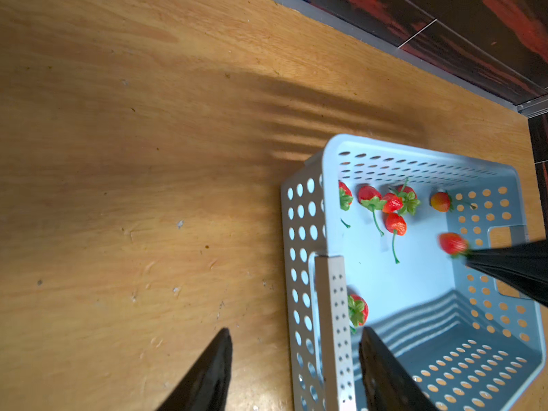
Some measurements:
[request] what's the real distance pixel (371, 387) to pixel (371, 197)
[centimeters] Digits only.
[reply] 18.7
[request] what's the real distance pixel (463, 274) to pixel (243, 305)
[centimeters] Digits only.
[reply] 31.3
[request] what's the real distance pixel (85, 15) to pixel (303, 185)
[centimeters] Digits only.
[reply] 17.9
[request] At what distance from the camera does pixel (371, 387) appear (centimeters)? Digits only.
[reply] 7.6
[request] Camera-to-pixel (243, 305) range (centimeters)? Digits only.
[reply] 18.1
